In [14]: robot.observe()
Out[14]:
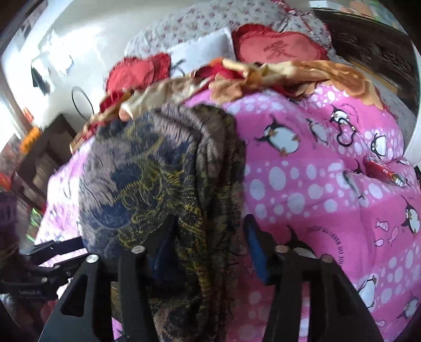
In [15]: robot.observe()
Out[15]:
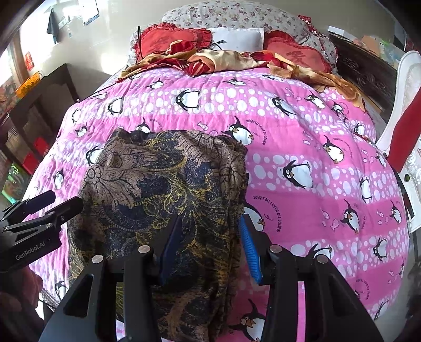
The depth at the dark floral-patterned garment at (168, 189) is 174 millimetres.
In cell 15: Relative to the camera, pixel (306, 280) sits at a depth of 62 millimetres.
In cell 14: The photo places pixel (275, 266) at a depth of 66 millimetres.
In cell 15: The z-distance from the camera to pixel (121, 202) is 164 millimetres.
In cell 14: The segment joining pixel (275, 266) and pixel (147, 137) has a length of 173 millimetres.
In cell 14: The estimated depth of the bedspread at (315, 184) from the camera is 139 millimetres.
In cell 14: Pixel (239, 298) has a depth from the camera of 114 millimetres.
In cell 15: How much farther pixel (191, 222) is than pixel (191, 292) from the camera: 39 millimetres.
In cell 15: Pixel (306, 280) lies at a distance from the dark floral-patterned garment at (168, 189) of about 154 millimetres.
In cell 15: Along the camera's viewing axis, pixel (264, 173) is 223 millimetres out.
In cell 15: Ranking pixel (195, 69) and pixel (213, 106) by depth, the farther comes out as pixel (195, 69).
